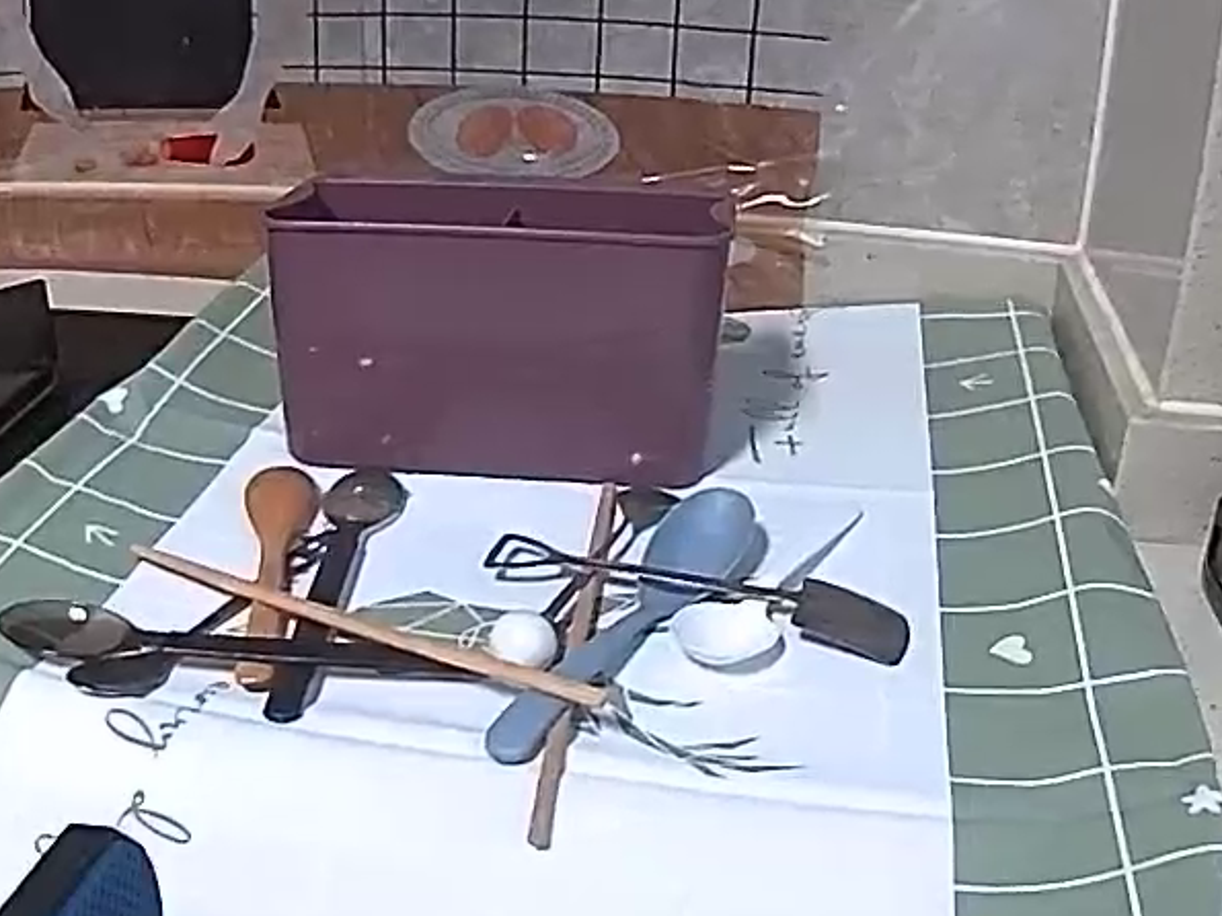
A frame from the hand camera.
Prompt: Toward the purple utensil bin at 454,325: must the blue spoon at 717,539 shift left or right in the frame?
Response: Left.

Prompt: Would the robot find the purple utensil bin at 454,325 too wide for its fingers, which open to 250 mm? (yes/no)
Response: No.

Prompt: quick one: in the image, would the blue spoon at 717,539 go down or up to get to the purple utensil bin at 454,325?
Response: Up.

